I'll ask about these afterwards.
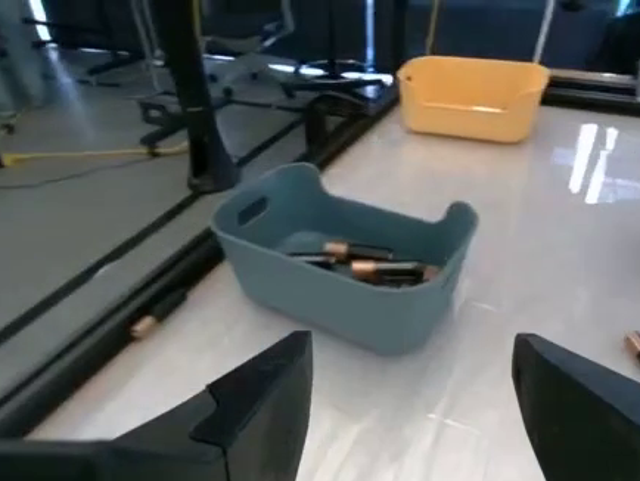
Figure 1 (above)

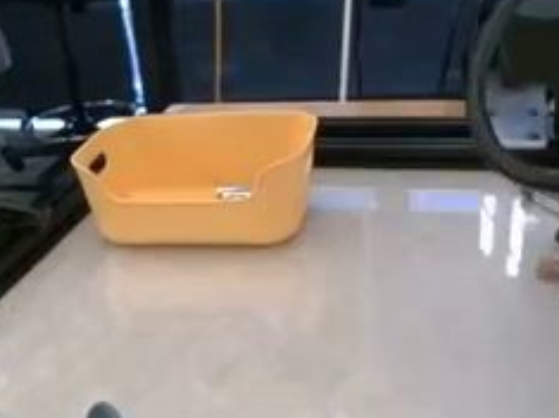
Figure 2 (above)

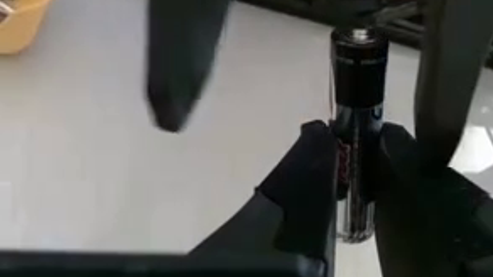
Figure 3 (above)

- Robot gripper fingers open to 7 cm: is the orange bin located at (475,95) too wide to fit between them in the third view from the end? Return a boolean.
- true
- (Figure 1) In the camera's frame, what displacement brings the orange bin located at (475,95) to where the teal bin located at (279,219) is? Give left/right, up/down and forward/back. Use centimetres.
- left by 19.8 cm, down by 16.9 cm and back by 20.7 cm
